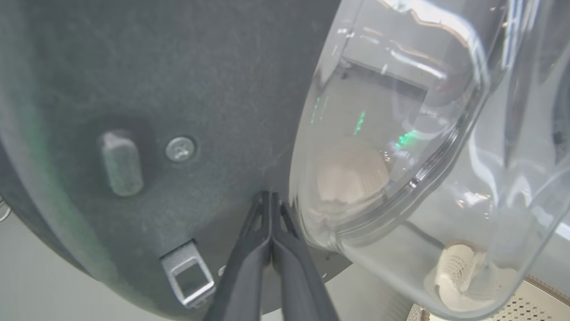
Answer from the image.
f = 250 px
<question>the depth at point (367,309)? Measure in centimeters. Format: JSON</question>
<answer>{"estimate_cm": 44.7}</answer>
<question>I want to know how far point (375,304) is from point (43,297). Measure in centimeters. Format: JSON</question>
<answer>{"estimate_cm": 59.3}</answer>
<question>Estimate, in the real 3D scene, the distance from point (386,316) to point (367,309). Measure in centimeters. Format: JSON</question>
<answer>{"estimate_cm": 3.3}</answer>
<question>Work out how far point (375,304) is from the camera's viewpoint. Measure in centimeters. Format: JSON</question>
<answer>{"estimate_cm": 45.4}</answer>
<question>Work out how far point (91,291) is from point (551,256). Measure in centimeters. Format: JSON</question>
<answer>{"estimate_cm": 78.9}</answer>
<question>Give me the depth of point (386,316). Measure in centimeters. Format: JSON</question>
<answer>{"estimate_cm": 43.9}</answer>
